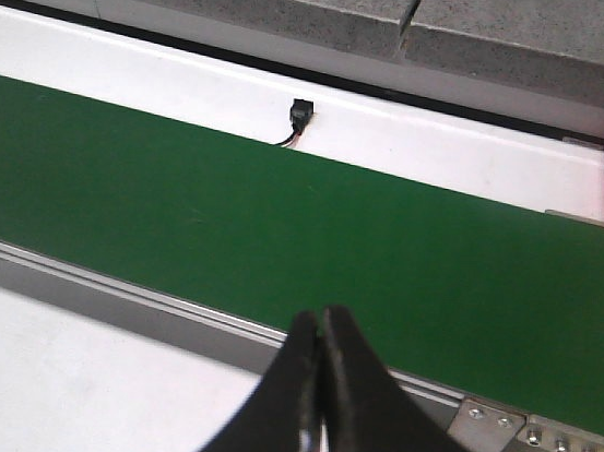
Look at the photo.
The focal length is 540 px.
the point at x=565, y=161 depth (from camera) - 50 centimetres
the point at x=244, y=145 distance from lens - 42 centimetres
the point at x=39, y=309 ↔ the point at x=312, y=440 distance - 39 centimetres
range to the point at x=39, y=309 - 41 centimetres
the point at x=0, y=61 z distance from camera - 60 centimetres
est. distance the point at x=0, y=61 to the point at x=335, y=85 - 37 centimetres
